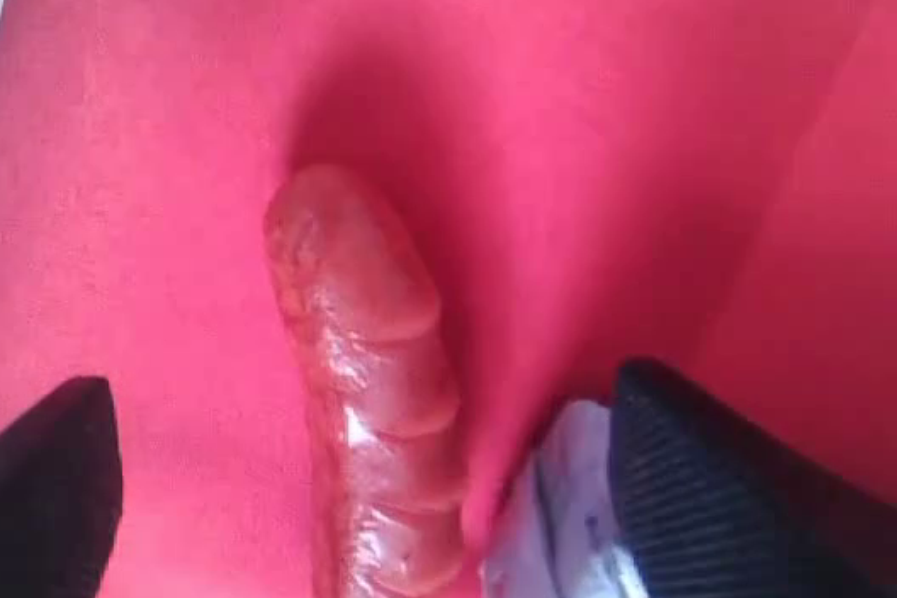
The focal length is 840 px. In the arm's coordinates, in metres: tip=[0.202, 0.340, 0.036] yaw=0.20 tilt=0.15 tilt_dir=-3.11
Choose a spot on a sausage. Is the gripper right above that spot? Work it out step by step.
Sausage: pixel (362, 401)
Where the gripper would land: (374, 370)
Offset right in the image ≈ -0.001 m
Offset up in the image ≈ -0.006 m
Image right, in the arm's axes = (cos(yaw), sin(yaw)) = (cos(0.20), sin(0.20)) = (0.980, 0.199)
Image up, in the arm's axes = (-sin(yaw), cos(yaw)) = (-0.199, 0.980)
Move = offset right * image right + offset up * image up = -0.001 * (0.980, 0.199) + (-0.006) * (-0.199, 0.980) = (0.000, -0.006) m
Goal = tip + move = (0.202, 0.340) + (0.000, -0.006) = (0.202, 0.334) m
Length of the move = sqrt(0.000^2 + (-0.006)^2) = 0.006 m
Lined up (within 0.02 m)? 0.006 < 0.02, so yes
